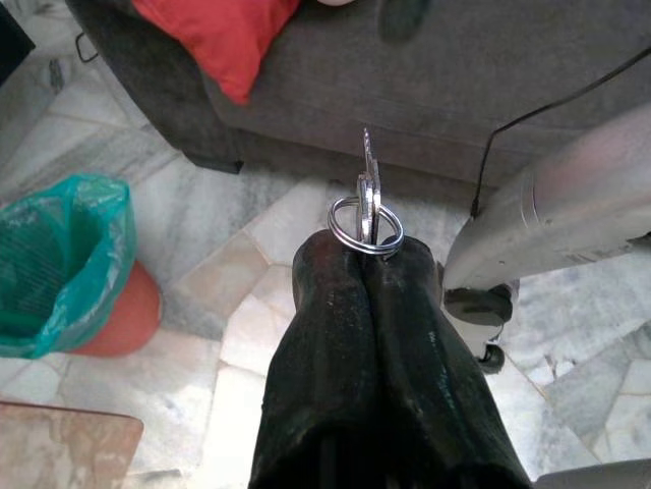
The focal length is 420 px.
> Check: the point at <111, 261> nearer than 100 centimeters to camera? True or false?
true
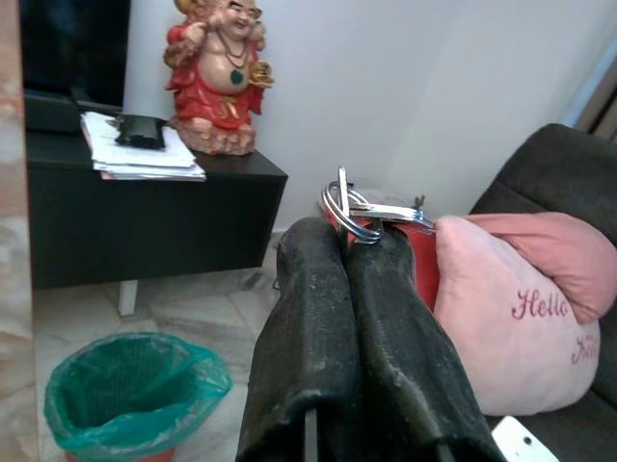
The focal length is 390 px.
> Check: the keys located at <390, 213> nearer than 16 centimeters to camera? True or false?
true
